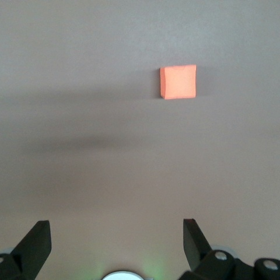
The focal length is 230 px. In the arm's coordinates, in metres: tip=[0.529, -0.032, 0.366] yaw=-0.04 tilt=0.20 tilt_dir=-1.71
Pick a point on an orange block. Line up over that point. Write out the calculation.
Orange block: at (179, 81)
Going straight down, the gripper lands at: (128, 116)
Offset right in the image: about 0.101 m
Offset up in the image: about 0.080 m
Image right, in the arm's axes = (cos(yaw), sin(yaw)) = (cos(-0.04), sin(-0.04)) = (0.999, -0.040)
Image up, in the arm's axes = (-sin(yaw), cos(yaw)) = (0.040, 0.999)
Move = offset right * image right + offset up * image up = 0.101 * (0.999, -0.040) + 0.080 * (0.040, 0.999) = (0.104, 0.076) m
Target = tip + move = (0.529, -0.032) + (0.104, 0.076) = (0.633, 0.044) m
Length of the move = sqrt(0.104^2 + 0.076^2) = 0.129 m
Lined up to begin with (within 0.02 m)? 0.129 >= 0.02, so no
